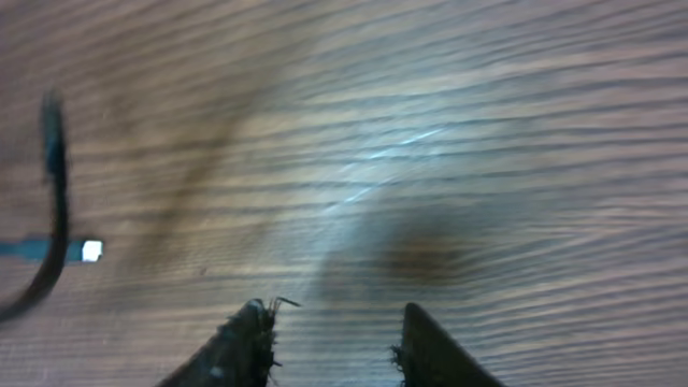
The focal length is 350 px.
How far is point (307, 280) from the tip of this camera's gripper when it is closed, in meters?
0.057

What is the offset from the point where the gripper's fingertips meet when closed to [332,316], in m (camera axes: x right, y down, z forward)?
(-0.003, 0.018, 0.052)

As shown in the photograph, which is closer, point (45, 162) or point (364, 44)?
point (364, 44)

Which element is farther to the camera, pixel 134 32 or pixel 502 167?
pixel 134 32

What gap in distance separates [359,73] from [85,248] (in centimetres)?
15.5

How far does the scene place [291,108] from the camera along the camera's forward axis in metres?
0.155

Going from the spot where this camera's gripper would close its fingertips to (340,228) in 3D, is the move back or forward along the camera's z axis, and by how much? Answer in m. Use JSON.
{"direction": "forward", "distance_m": 0.054}

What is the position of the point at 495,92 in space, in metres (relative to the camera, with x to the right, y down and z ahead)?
(0.063, -0.040, 0.141)

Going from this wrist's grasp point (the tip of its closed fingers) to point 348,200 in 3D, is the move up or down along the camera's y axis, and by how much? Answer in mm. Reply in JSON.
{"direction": "up", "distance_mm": 31}

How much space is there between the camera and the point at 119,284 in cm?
16.4

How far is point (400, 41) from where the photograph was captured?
148 mm

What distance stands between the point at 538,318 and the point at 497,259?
2.7 centimetres

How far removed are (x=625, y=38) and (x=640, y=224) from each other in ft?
0.236

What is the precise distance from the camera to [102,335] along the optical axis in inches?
6.47

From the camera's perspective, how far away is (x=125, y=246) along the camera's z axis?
0.541 ft

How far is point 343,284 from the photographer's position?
0.482ft

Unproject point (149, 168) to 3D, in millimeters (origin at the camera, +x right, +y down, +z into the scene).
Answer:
(-91, -11, 165)

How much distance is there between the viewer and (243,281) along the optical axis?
0.506 feet

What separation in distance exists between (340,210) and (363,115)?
4.2 cm

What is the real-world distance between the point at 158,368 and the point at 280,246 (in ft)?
0.266

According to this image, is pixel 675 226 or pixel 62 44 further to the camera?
pixel 62 44

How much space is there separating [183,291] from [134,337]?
3.3cm

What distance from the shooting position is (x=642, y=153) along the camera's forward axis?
0.131m

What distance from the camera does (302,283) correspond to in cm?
15.0

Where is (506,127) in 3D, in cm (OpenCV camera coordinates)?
(6.7, -2.6, 13.9)
